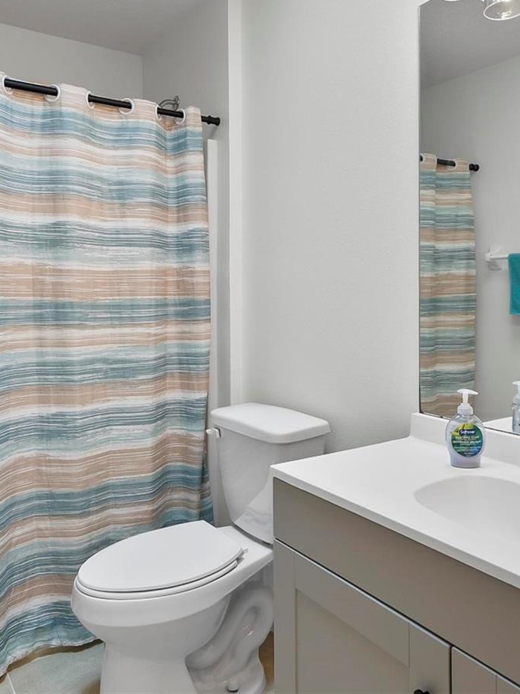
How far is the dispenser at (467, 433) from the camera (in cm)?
122.2
